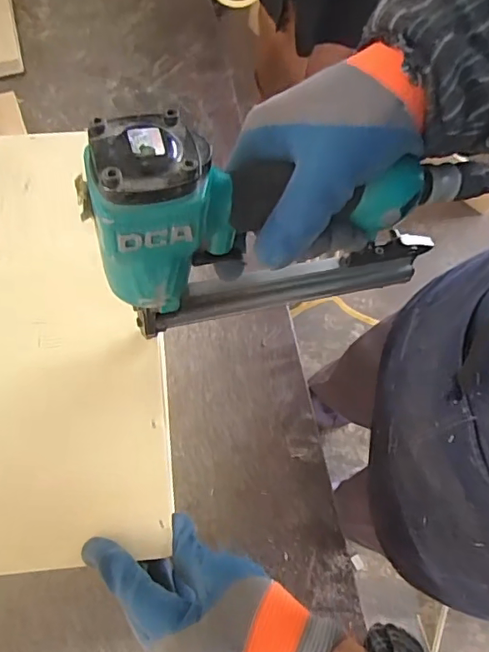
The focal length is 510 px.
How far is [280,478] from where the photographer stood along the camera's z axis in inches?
19.45

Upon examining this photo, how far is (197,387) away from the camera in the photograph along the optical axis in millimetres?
507

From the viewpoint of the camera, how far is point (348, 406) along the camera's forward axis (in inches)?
35.66

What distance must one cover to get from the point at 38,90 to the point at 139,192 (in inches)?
18.31

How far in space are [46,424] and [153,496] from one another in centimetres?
9.8

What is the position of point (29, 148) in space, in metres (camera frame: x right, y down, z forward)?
(-0.179, -0.145, 0.433)

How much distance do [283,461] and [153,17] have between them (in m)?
0.565

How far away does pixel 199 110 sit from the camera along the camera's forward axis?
0.641 m

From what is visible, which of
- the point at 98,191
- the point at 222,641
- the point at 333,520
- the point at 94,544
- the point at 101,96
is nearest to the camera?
the point at 98,191

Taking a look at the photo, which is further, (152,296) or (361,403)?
(361,403)

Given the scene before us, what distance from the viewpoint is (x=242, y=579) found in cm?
31.1

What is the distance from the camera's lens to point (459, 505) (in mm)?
472

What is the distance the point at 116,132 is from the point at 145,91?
0.423 metres

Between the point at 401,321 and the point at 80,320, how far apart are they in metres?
0.439

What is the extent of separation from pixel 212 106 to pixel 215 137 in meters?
0.047

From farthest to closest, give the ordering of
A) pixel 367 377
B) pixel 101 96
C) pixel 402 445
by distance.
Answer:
pixel 367 377 → pixel 101 96 → pixel 402 445

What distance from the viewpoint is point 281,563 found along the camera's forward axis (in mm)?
465

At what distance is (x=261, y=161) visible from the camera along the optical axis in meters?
0.299

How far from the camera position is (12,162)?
427 mm

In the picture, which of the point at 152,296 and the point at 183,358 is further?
the point at 183,358

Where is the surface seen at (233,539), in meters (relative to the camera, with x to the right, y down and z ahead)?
(-0.010, 0.204, 0.466)

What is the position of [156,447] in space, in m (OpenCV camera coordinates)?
(-0.065, 0.090, 0.363)

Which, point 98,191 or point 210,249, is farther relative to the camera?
point 210,249
